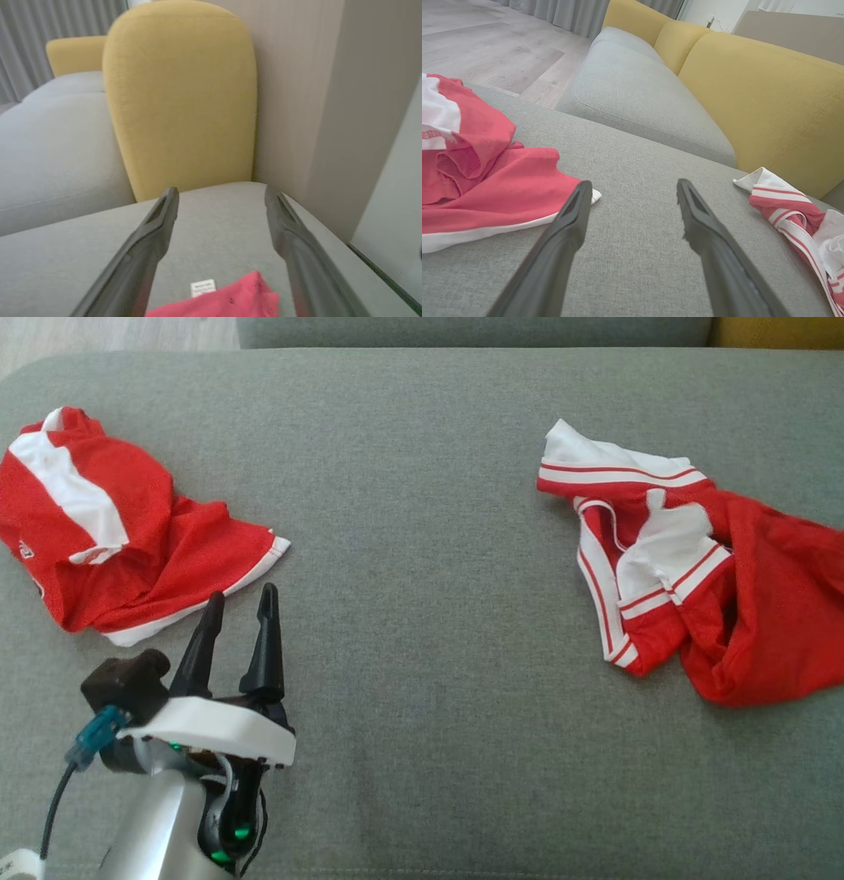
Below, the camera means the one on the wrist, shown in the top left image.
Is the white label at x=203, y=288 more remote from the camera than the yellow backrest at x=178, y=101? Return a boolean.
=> false
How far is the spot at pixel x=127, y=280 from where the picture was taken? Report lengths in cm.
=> 6.1cm
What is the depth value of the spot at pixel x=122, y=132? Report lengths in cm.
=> 43.3cm
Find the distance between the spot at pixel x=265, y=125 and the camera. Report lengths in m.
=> 0.510m
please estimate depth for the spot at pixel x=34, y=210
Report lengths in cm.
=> 44.8cm
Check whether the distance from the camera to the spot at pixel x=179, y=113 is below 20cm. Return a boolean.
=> false
